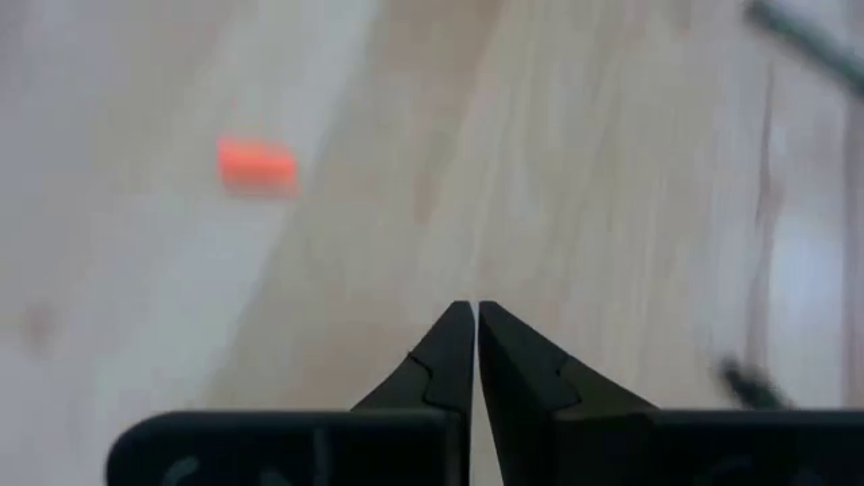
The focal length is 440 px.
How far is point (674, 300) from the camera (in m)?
0.174
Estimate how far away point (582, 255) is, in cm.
17.0
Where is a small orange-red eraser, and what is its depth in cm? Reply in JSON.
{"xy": [257, 164], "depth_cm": 14.9}
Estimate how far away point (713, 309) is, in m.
0.176
